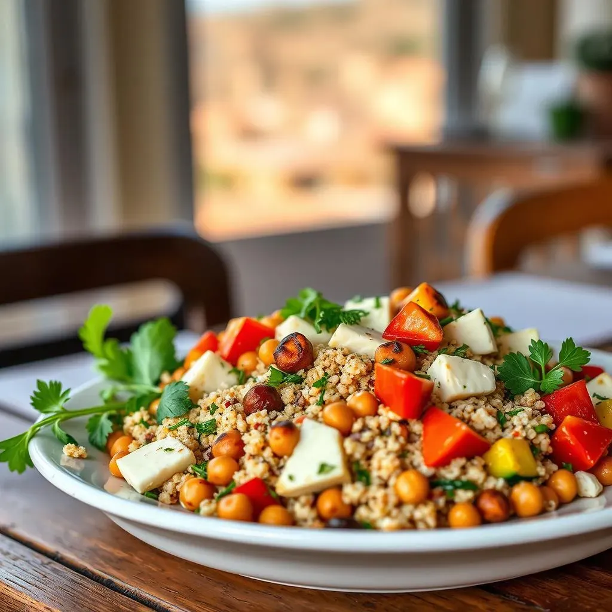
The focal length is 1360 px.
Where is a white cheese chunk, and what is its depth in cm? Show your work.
Pixel: (314, 462)
Opposite edges: (291, 496), (336, 429)
Apparent size = √((336 − 291)² + (496 − 429)²) = 81 px
Physical size ≈ 2.3 cm
Depth = focal length × physical size / apparent size = 1360 × 2.3 / 81 = 38.6 cm
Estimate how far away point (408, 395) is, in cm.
40.5
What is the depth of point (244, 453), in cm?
41.8
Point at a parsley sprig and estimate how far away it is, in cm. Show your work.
Pixel: (536, 364)
Opposite edges: (500, 379), (589, 352)
Apparent size = √((589 − 500)² + (379 − 352)²) = 93 px
Physical size ≈ 3.0 cm
Depth = focal length × physical size / apparent size = 1360 × 3.0 / 93 = 43.9 cm
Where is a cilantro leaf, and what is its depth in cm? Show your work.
Pixel: (49, 397)
Opposite edges: (30, 399), (70, 394)
Apparent size = √((70 − 30)² + (399 − 394)²) = 40 px
Physical size ≈ 1.4 cm
Depth = focal length × physical size / apparent size = 1360 × 1.4 / 40 = 47.6 cm
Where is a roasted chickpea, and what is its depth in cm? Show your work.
Pixel: (397, 355)
Opposite edges: (376, 349), (416, 361)
Apparent size = √((416 − 376)² + (361 − 349)²) = 42 px
Physical size ≈ 1.3 cm
Depth = focal length × physical size / apparent size = 1360 × 1.3 / 42 = 42.1 cm
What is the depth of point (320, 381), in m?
0.431
